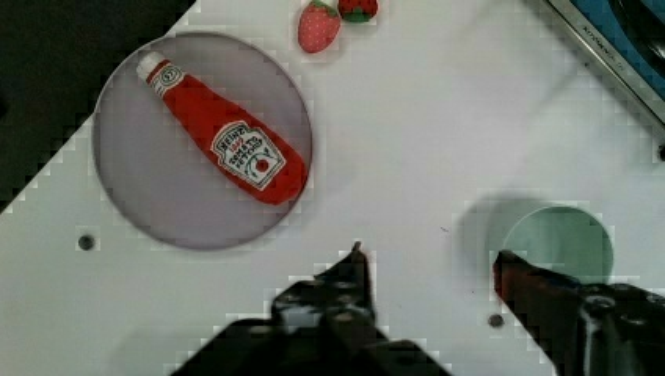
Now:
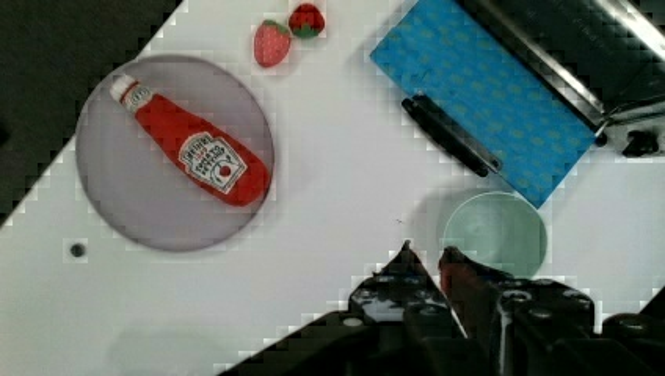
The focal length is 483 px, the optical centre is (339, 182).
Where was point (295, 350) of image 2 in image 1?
on the gripper
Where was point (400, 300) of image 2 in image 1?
on the gripper
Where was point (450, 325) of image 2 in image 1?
on the gripper
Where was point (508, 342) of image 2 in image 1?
on the gripper
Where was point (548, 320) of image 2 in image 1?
on the gripper
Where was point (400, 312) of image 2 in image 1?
on the gripper
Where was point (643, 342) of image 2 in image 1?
on the gripper
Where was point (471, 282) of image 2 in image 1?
on the gripper
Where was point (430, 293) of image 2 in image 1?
on the gripper
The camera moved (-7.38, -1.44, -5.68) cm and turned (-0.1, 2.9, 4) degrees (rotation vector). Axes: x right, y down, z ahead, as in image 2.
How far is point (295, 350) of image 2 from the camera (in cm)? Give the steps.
In image 1: it moves with the camera, so can't triangulate
Estimated depth ~ 9.6 cm
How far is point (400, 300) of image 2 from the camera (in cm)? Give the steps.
In image 1: it moves with the camera, so can't triangulate
Estimated depth ~ 12.3 cm
